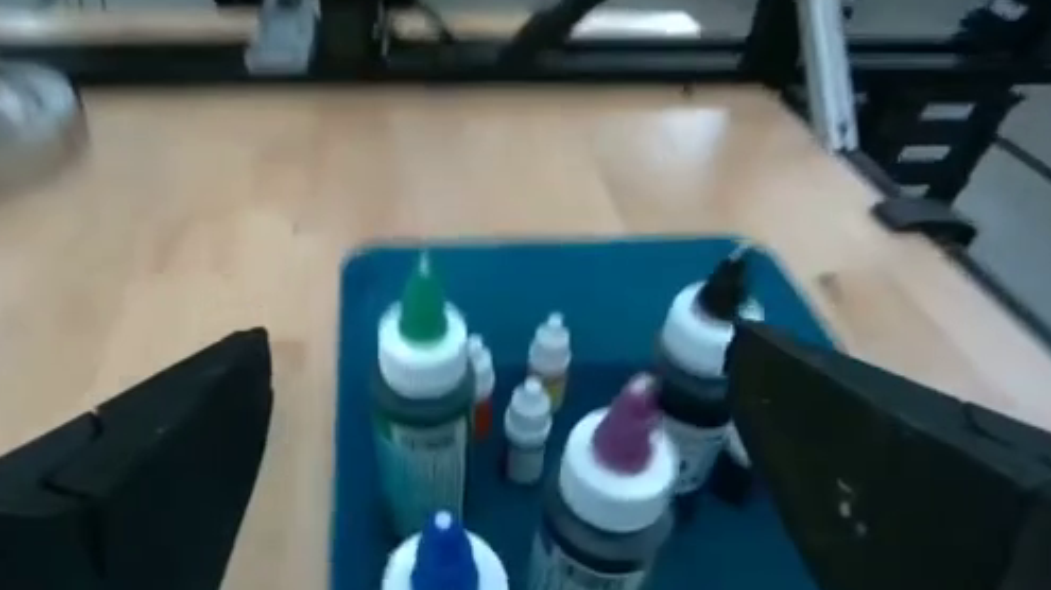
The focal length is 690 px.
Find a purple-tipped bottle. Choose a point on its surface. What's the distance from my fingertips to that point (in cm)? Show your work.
Where the fingertips would meet: pixel (494, 341), depth ≈ 11.0 cm
Purple-tipped bottle: pixel (606, 499), depth ≈ 16.4 cm
Ahead = object depth - fingertip depth = 16.4 - 11.0 = 5.4 cm
Right of the fingertips ≈ 3.2 cm
Down from the fingertips ≈ 4.8 cm
Distance = √(ahead² + right² + down²) = √(5.4² + 3.2² + 4.8²) = 7.9 cm
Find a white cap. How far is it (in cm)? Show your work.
Pixel: (548, 353)
Opposite edges: (549, 317), (549, 372)
Apparent size = 372 - 317 = 55 px
True size ≈ 2.3 cm
Depth = focal length · true size / apparent size = 690 · 2.3 / 55 = 28.9 cm
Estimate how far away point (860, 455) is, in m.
0.076
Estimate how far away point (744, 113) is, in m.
0.541
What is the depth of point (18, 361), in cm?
31.3
